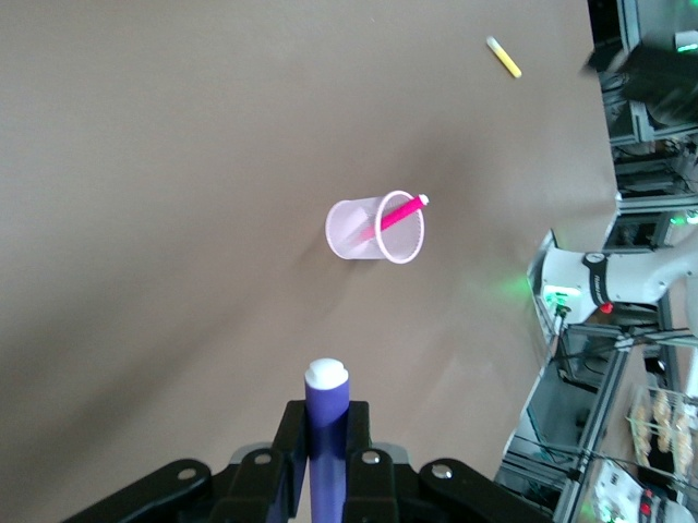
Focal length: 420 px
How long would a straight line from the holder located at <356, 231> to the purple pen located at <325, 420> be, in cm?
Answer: About 40.5 cm.
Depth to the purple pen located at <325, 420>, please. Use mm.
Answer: About 146 mm.
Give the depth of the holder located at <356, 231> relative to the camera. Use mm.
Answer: About 539 mm.
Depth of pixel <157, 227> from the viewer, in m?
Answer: About 0.420 m.
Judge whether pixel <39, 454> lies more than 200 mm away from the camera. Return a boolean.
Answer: True
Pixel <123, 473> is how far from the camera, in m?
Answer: About 0.401 m.
